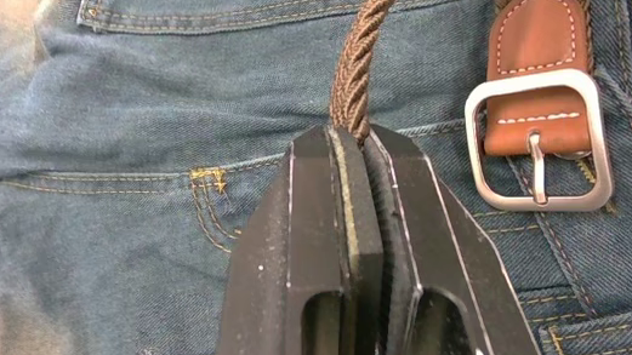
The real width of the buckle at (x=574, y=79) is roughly 3.9 cm.
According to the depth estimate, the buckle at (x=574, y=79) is 13.7 cm from the camera.
